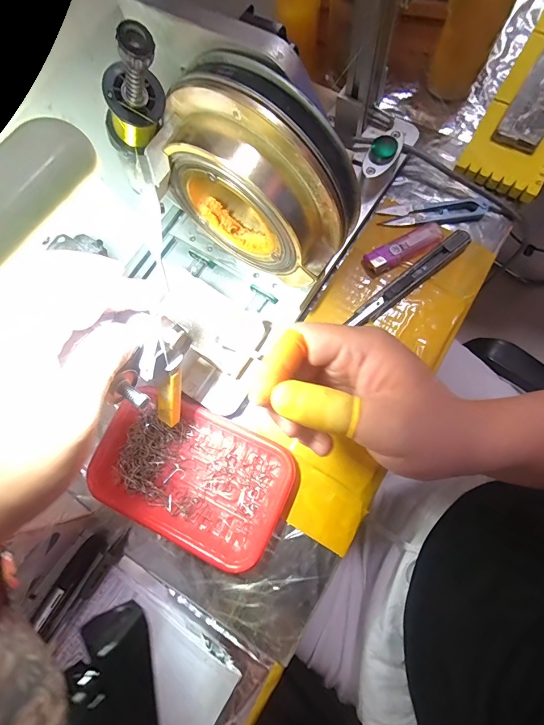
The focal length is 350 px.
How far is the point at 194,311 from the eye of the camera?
1.073 feet

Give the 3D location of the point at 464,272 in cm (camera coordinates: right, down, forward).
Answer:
(18.4, -8.7, 33.4)

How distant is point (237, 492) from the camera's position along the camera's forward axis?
0.302 metres

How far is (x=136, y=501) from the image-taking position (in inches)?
11.89

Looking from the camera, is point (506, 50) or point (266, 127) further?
point (506, 50)

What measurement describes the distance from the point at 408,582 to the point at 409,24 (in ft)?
1.990

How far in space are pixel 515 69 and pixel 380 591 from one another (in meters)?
0.589

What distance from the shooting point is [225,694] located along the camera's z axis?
0.276 m

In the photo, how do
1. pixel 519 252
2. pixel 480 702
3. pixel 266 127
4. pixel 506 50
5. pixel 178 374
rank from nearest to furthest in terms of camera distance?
pixel 266 127, pixel 178 374, pixel 480 702, pixel 506 50, pixel 519 252

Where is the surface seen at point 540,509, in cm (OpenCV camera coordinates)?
(18.5, 10.1, 23.9)

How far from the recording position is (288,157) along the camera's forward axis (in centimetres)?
16.0

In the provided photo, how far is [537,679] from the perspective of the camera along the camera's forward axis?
246mm

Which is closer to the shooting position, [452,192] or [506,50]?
[452,192]

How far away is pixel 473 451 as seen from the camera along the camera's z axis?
186mm

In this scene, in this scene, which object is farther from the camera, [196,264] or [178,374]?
[196,264]

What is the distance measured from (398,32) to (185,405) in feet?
1.575

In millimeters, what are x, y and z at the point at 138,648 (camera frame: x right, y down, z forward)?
(-75, 161, 195)

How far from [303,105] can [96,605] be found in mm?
384

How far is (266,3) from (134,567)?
1.712 ft

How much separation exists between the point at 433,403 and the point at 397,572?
11.42 inches

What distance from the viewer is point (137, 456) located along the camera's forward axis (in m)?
0.315

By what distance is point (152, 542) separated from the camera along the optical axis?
11.80 inches

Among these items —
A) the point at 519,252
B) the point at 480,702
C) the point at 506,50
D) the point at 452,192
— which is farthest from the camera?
the point at 519,252
